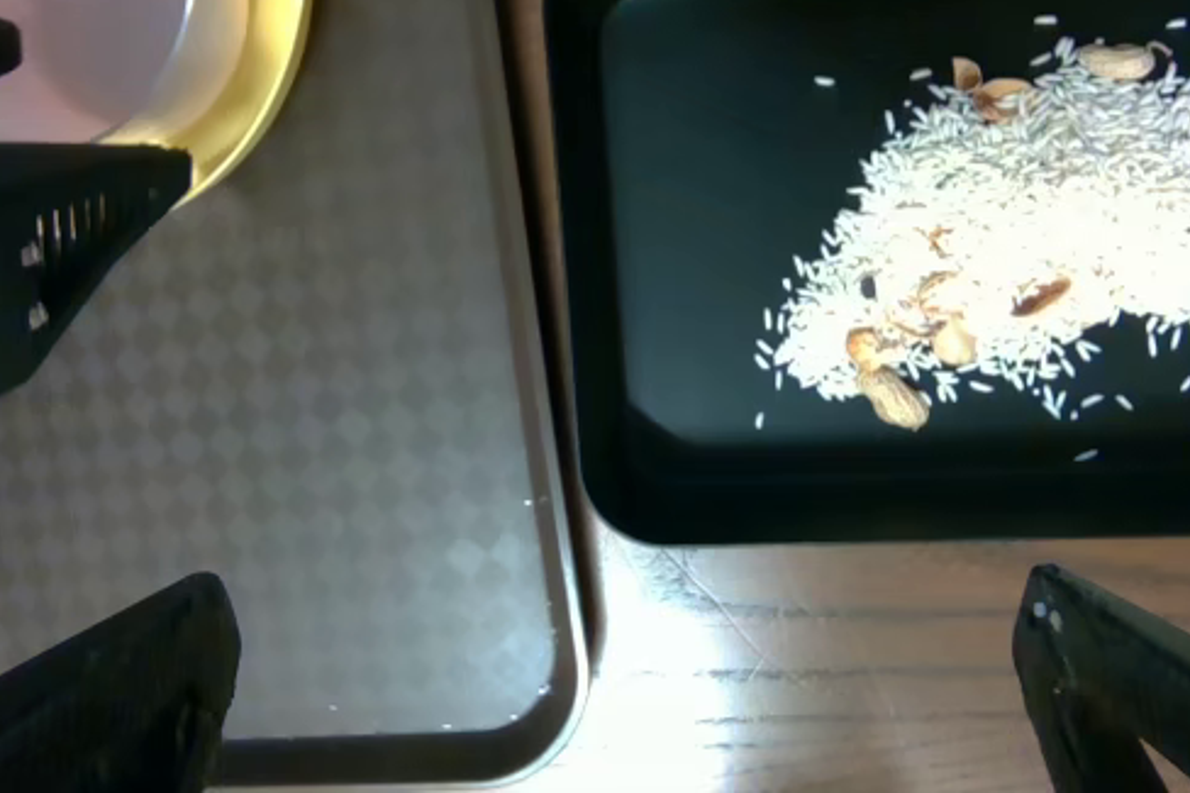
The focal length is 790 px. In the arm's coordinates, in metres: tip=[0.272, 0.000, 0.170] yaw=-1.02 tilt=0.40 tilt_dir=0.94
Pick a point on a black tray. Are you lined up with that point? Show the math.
Black tray: pixel (710, 10)
Spot straight below the gripper: (694, 420)
Offset right in the picture: about 0.004 m
Offset up in the picture: about 0.137 m
Picture right, in the arm's axes = (cos(yaw), sin(yaw)) = (cos(-1.02), sin(-1.02)) = (0.523, -0.852)
Picture up, in the arm's axes = (-sin(yaw), cos(yaw)) = (0.852, 0.523)
Move = offset right * picture right + offset up * picture up = 0.004 * (0.523, -0.852) + 0.137 * (0.852, 0.523) = (0.119, 0.068) m
Goal = tip + move = (0.272, 0.000) + (0.119, 0.068) = (0.391, 0.068) m
Distance to move = sqrt(0.119^2 + 0.068^2) = 0.137 m
Lined up (within 0.02 m)? 0.137 >= 0.02, so no
